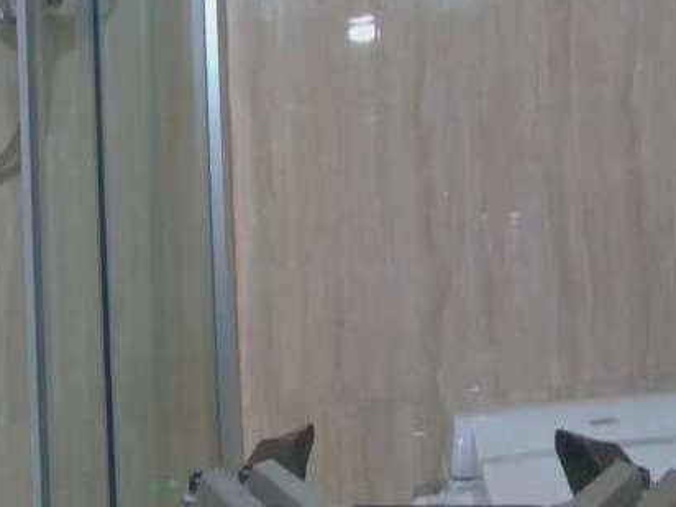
(1) From where this photo was taken, how far away is point x=460, y=219?
1. 153.6 cm
2. 92.9 cm
Solution: 2. 92.9 cm
(2) camera to point x=286, y=87 distance pls
1. 97.9 cm
2. 283.5 cm
3. 198.9 cm
4. 139.6 cm
Solution: 1. 97.9 cm
(3) What is the true 3D distance from point x=69, y=460 to point x=402, y=145?
1. 63.8 cm
2. 33.7 cm
3. 17.8 cm
4. 9.4 cm
Solution: 1. 63.8 cm
